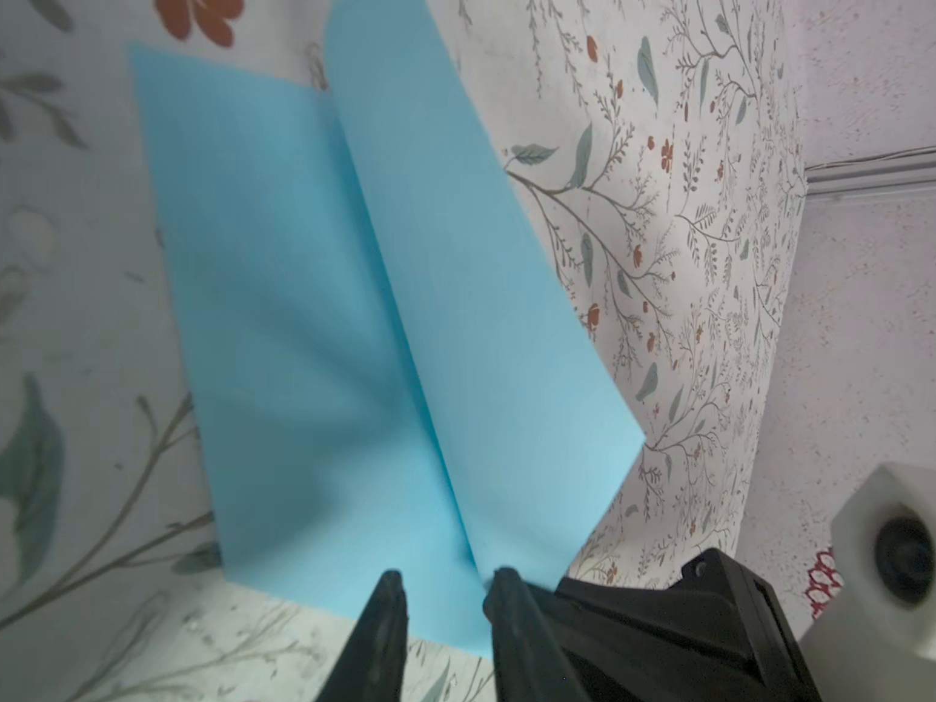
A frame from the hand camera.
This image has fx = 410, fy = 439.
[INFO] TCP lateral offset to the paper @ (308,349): left by 0.034 meters
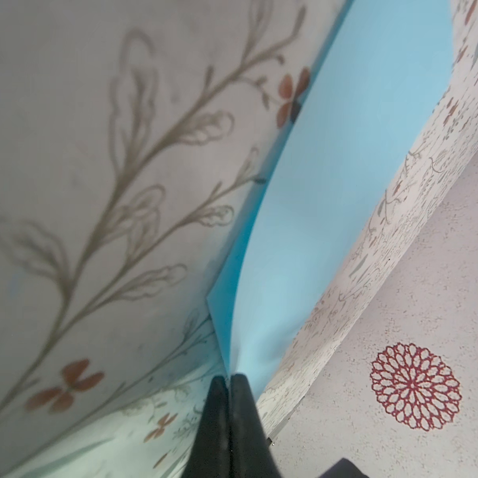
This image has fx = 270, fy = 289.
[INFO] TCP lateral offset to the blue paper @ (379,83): right by 0.047 meters
